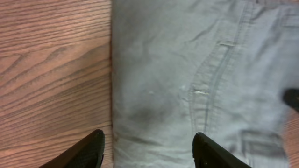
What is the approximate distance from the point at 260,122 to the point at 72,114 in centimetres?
32.0

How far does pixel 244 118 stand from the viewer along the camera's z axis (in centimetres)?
26.5

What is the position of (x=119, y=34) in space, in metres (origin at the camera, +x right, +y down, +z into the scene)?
(-0.041, -0.067, 0.203)

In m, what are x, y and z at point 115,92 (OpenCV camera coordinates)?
(-0.049, 0.011, 0.219)

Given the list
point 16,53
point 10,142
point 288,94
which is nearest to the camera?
point 16,53

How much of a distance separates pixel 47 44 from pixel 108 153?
0.603 ft

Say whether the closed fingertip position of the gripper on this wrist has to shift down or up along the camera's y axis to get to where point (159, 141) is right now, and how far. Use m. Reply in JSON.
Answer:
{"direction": "down", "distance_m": 0.059}

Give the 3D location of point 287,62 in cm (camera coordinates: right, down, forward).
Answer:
(22.9, -3.7, 25.1)

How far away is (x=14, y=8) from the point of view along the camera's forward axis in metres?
0.179

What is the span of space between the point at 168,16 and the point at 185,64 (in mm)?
71

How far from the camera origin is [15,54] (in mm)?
191

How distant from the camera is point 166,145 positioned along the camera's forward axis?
0.251 metres

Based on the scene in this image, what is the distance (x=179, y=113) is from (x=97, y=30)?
0.557 ft

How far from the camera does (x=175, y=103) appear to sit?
0.237m

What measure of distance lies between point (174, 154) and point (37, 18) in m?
0.277

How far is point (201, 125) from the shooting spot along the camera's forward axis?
0.826 ft

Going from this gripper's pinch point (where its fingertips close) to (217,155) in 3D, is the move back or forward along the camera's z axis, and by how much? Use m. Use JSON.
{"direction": "back", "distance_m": 0.030}

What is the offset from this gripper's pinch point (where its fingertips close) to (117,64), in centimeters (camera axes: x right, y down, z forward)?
(-4.4, -6.1, 11.6)

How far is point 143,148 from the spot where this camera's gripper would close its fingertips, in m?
0.167

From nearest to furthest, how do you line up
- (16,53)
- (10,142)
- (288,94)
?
(16,53) < (10,142) < (288,94)

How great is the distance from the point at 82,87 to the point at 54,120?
66mm

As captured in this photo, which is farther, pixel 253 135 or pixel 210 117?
pixel 253 135

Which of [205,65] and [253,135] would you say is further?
[253,135]

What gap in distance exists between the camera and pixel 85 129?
228mm

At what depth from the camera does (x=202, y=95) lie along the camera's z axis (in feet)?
0.787

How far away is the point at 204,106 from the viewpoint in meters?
0.245

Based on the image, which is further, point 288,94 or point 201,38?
point 288,94
